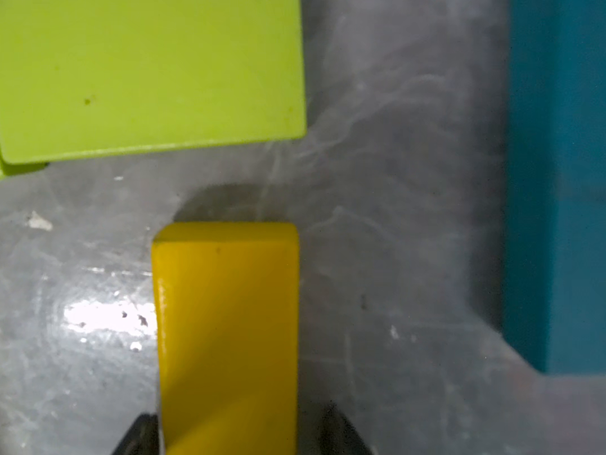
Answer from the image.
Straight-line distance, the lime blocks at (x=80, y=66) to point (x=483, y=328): 100 mm.
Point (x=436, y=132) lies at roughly 85 mm from the camera.
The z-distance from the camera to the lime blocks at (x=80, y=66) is 63 mm.
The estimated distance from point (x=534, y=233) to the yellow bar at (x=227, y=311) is 59 mm.
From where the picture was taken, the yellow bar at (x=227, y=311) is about 74 mm away.
